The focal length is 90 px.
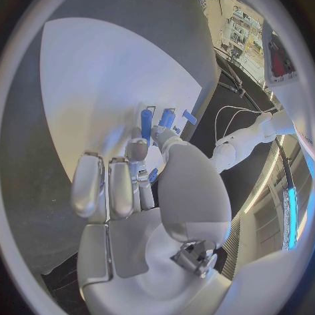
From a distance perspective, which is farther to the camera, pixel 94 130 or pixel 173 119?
pixel 173 119

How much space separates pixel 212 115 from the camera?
60.9 cm

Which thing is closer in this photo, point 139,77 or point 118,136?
point 139,77

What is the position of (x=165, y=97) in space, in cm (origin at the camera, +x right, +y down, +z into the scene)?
(1.4, -8.7, 14.9)

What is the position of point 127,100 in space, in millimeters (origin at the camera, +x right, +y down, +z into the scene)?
(-37, -55, 97)

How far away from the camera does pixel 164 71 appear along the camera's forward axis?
11.3 cm

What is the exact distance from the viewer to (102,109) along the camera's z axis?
79mm

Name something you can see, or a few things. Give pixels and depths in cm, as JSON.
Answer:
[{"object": "board", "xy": [98, 77], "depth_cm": 5.8}]

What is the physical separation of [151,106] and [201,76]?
0.711ft

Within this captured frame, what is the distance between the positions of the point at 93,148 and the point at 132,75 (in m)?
0.083

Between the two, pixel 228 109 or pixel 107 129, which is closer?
pixel 107 129

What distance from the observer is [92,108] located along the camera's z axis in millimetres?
69

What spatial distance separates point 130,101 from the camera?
102mm

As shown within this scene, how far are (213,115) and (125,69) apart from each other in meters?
0.740

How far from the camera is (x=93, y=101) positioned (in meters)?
0.066

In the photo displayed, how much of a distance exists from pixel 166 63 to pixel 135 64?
56 mm

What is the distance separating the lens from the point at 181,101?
203 millimetres

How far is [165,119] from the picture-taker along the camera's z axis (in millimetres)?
153
